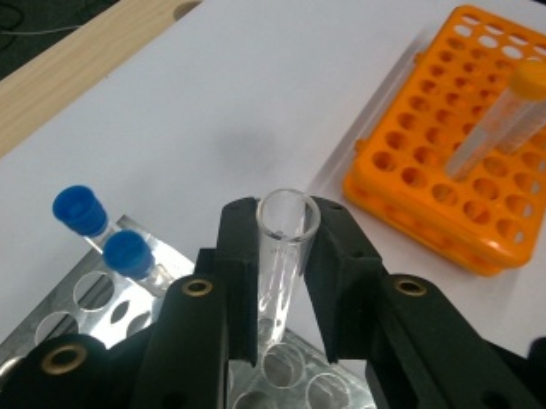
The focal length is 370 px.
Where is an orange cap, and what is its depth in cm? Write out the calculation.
Location: (534, 80)
Opposite edges: (526, 98), (543, 63)
Span in pixels = sqrt((543 - 526)^2 + (98 - 63)^2) = 39 px
Real span: about 2.0 cm
Depth = focal length * real span / span in pixels = 370 * 2.0 / 39 = 19.0 cm
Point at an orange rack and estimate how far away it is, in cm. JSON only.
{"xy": [475, 217], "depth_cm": 24.7}
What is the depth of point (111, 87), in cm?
34.1
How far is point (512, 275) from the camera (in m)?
0.273
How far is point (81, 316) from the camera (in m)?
0.173
